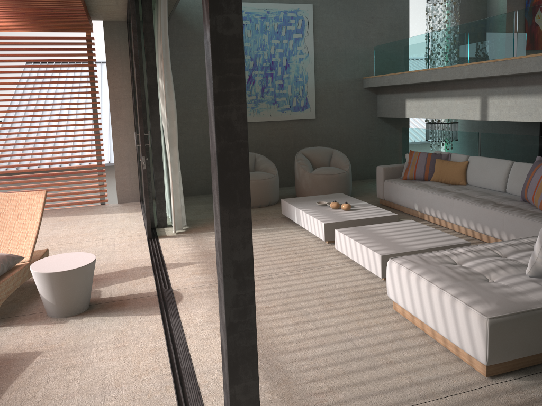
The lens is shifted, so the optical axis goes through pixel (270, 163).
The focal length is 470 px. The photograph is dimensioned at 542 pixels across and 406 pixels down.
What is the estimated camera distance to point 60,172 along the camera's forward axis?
24.9 feet

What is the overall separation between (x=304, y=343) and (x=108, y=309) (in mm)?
1633

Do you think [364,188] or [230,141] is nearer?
[230,141]

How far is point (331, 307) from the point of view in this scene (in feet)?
11.5

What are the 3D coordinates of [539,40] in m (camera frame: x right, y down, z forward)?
(3.07, -1.41, 5.36)

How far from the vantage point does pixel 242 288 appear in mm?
1781

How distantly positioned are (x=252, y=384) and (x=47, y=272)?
2.22m

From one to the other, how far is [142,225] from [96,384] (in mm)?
3706

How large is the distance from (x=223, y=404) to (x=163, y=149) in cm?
418

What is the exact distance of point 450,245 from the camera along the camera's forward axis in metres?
4.08

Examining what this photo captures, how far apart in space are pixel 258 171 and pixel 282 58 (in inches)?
90.7

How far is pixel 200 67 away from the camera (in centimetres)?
796

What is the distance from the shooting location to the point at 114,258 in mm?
4940

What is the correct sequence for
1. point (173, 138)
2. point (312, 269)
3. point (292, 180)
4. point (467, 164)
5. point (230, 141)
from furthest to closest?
1. point (292, 180)
2. point (467, 164)
3. point (173, 138)
4. point (312, 269)
5. point (230, 141)

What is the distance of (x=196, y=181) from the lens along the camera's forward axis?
815 centimetres

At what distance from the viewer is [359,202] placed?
5961 mm

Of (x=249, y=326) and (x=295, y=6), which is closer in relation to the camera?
(x=249, y=326)

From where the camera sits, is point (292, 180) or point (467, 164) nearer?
point (467, 164)

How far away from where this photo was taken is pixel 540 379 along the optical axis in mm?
2524

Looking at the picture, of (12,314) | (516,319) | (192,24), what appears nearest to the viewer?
(516,319)

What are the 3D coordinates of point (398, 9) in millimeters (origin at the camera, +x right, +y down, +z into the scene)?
(2447, -2962, 8953)

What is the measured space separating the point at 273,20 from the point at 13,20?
159 inches

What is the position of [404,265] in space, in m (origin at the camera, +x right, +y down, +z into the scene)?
(0.91, 0.70, 3.21)
